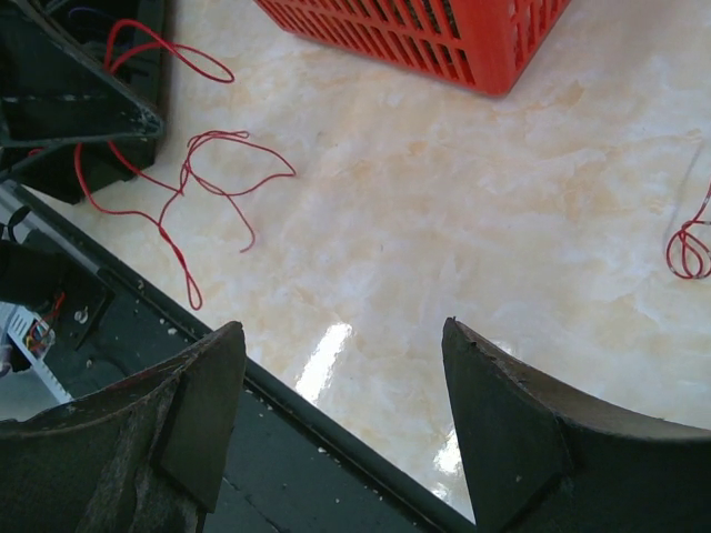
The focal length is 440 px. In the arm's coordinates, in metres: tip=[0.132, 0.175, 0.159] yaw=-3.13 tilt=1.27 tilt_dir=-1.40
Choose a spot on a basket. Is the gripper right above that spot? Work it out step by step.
Basket: at (478, 44)
Spot straight below the gripper: (450, 378)
Gap right in the image ≈ 0.048 m
Gap up in the image ≈ 0.184 m
Image right, in the arm's axes = (cos(yaw), sin(yaw)) = (cos(-3.13), sin(-3.13)) = (-1.000, -0.012)
Image up, in the arm's axes = (-sin(yaw), cos(yaw)) = (0.012, -1.000)
Move = gap right × image right + gap up × image up = 0.048 × (-1.000, -0.012) + 0.184 × (0.012, -1.000) = (-0.046, -0.185) m
New position = tip + move = (0.132, 0.175) + (-0.046, -0.185) = (0.086, -0.010) m
Length of the move = √((-0.046)² + (-0.185)²) = 0.191 m
Lined up (within 0.02 m)? 0.191 ≥ 0.02, so no
